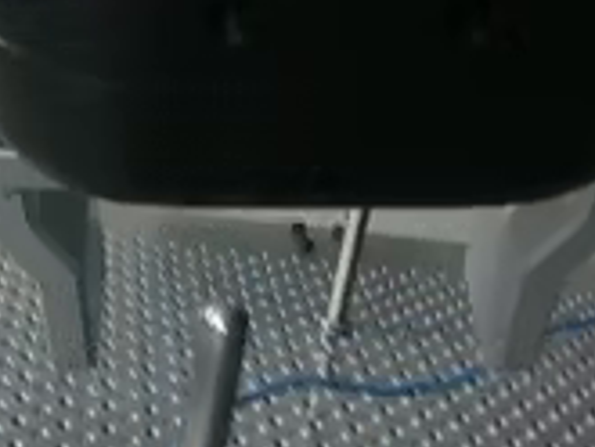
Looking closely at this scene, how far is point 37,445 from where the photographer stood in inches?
18.09

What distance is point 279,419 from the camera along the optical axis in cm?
52.0

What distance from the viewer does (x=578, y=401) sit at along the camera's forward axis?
1.965ft

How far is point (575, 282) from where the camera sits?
2.516 feet

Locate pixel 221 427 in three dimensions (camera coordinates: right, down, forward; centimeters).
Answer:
(-1.8, 4.9, 26.1)

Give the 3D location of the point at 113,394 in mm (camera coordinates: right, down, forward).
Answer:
(-87, 81, 510)

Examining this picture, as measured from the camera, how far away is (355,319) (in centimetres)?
64.4

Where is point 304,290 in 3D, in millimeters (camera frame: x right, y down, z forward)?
(4, 41, 667)

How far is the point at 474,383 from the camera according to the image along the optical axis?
59.4cm

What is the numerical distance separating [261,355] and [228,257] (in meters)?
0.13

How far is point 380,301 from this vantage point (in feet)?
2.21

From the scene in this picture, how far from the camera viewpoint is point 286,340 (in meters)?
0.60

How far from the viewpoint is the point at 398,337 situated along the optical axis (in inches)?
24.82
